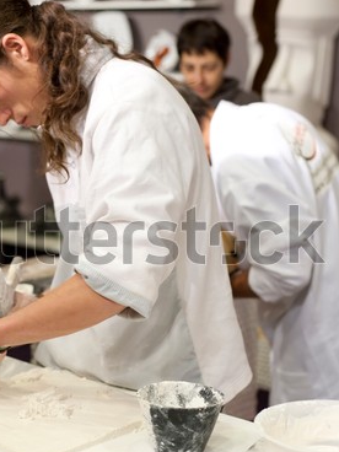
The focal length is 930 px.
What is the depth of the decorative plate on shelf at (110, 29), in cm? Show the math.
Edges: (93, 14), (132, 50)
True size ~ 29.3 cm
Size in pixels = sqrt((132 - 93)**2 + (50 - 14)**2) = 53 px
Distance from the camera = focal length * true size / size in pixels = 930 * 29.3 / 53 = 514.1 cm
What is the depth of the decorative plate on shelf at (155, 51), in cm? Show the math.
Edges: (163, 29), (163, 72)
True size ~ 23.3 cm
Size in pixels = 72 - 29 = 43 px
Distance from the camera = focal length * true size / size in pixels = 930 * 23.3 / 43 = 503.9 cm
